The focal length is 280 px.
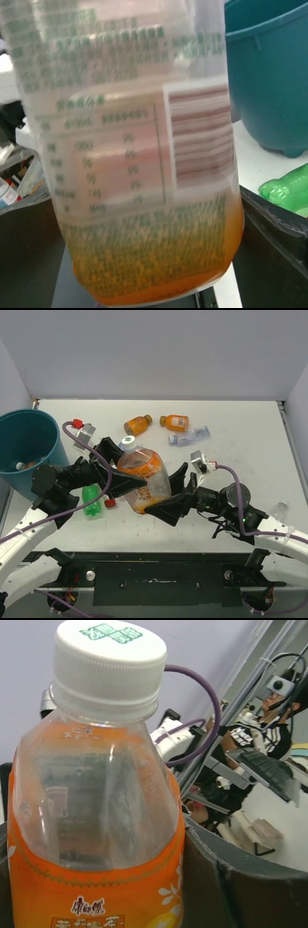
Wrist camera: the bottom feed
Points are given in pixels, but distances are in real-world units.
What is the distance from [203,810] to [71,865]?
1561mm

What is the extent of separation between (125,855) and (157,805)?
2.0cm

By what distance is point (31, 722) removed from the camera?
2.389 ft

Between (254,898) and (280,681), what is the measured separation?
0.796 metres

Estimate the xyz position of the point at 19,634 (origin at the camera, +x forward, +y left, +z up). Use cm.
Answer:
(62.5, 32.1, 33.5)

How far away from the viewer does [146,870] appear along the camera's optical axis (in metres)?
0.086

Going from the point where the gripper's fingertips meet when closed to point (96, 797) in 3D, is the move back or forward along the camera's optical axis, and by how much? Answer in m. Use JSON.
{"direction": "back", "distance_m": 0.064}

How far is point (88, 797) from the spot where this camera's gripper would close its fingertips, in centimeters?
6.6

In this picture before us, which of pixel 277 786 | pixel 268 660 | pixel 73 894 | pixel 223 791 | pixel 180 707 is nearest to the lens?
pixel 73 894

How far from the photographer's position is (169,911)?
98 mm

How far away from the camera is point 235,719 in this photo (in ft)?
2.620

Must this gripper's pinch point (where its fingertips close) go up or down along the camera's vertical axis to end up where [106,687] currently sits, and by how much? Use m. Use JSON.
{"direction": "up", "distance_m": 0.044}

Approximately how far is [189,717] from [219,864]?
841 mm

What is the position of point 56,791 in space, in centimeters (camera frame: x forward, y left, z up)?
(8.1, 2.9, -0.5)

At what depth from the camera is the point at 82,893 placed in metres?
0.077

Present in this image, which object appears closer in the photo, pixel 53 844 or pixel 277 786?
pixel 53 844

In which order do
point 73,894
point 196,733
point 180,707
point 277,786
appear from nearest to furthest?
1. point 73,894
2. point 196,733
3. point 277,786
4. point 180,707

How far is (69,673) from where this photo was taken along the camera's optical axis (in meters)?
0.080

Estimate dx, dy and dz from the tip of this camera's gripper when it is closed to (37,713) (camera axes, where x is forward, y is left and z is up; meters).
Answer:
(0.574, 0.290, 0.182)

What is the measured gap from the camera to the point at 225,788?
1583 mm

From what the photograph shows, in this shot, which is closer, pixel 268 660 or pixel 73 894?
pixel 73 894

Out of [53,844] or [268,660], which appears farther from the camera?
[268,660]

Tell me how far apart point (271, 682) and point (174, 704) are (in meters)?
0.257

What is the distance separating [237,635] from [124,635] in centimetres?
83.4

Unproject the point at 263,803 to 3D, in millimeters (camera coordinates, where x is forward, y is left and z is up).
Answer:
(2650, -976, -270)

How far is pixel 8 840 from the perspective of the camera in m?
0.084

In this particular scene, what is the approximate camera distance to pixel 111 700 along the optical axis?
3.29 inches
